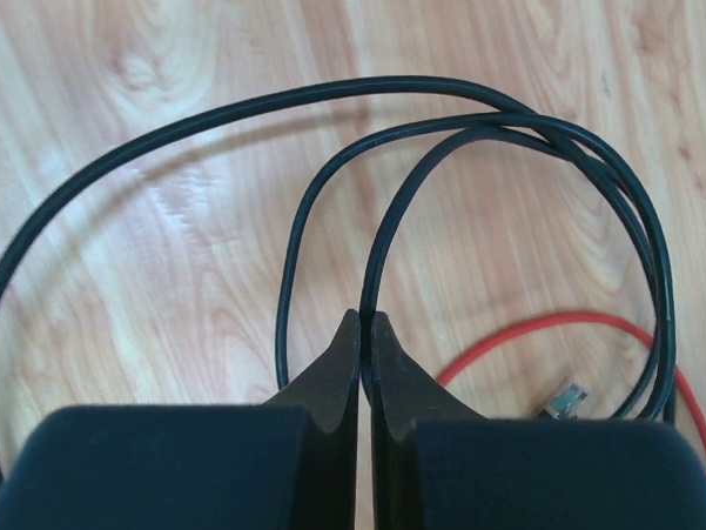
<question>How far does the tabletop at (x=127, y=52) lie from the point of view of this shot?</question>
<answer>About 20 cm</answer>
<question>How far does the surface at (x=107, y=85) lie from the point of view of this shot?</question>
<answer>About 20 cm</answer>
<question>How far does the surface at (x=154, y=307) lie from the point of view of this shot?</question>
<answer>About 22 cm</answer>
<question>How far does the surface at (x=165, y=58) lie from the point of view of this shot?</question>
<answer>About 20 cm</answer>
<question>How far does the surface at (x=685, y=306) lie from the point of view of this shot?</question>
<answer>About 27 cm</answer>
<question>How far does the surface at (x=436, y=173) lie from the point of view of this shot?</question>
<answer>About 23 cm</answer>
